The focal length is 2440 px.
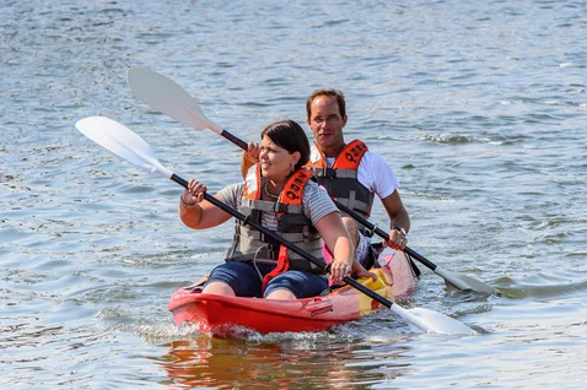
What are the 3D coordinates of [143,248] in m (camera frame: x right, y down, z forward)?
(-1.12, 0.40, 18.10)

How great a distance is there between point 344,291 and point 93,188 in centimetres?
784

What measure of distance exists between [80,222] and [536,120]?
317 inches

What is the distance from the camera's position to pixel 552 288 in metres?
15.5

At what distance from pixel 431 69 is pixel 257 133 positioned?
21.7 ft

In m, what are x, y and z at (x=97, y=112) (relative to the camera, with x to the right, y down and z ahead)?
(-2.22, -0.94, 27.65)

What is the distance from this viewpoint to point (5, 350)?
1316 centimetres

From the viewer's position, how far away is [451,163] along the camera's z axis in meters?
22.9

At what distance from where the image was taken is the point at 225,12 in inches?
1630

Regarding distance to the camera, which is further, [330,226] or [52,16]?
[52,16]

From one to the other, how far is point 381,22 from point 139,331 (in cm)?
2509

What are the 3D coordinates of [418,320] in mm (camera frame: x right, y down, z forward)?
(697, 704, 13647)

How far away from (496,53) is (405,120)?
731 cm

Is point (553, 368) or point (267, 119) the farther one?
point (267, 119)

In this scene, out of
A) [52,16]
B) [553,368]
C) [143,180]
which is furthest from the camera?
[52,16]

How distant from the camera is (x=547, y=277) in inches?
633

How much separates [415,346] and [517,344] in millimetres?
576

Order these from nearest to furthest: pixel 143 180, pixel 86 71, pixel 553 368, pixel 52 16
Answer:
pixel 553 368 < pixel 143 180 < pixel 86 71 < pixel 52 16

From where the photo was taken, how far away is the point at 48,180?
71.7 ft

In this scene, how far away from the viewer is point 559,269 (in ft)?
54.0

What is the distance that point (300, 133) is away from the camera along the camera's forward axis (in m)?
13.0

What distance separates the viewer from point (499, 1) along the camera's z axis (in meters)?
41.4

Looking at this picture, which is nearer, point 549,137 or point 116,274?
point 116,274
